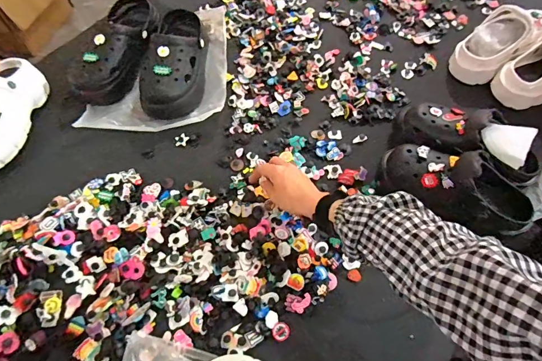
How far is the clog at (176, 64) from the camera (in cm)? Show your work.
Edges: (175, 9), (169, 121)
Actual size ≈ 23.3 cm
Size in pixels = sqrt((175 - 169)^2 + (121 - 9)^2) = 112 px
Focal length ≈ 360 px
Distance = focal length * actual size / size in pixels = 360 * 23.3 / 112 = 74.9 cm
